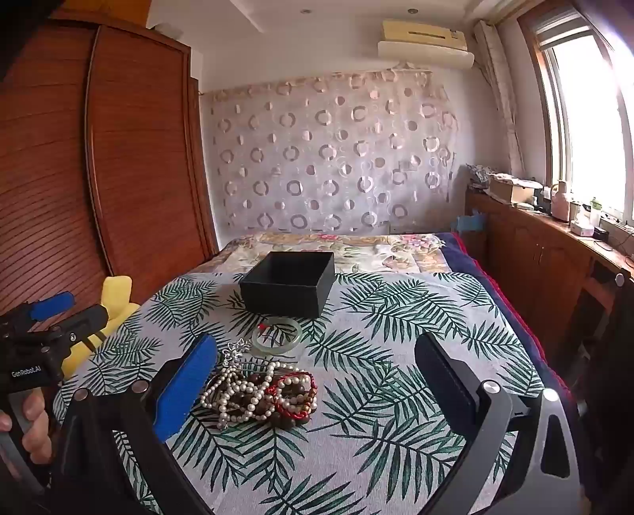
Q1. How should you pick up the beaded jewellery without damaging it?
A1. Grip a few strands gently and lift slowly, so that tangled strings don't snap.

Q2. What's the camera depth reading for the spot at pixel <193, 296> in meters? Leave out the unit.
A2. 0.46

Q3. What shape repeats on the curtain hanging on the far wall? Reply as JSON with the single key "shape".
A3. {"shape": "ring"}

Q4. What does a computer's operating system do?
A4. It manages the computer's hardware and lets other programs run on it.

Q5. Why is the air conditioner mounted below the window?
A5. It isn't; it's high on the far wall.

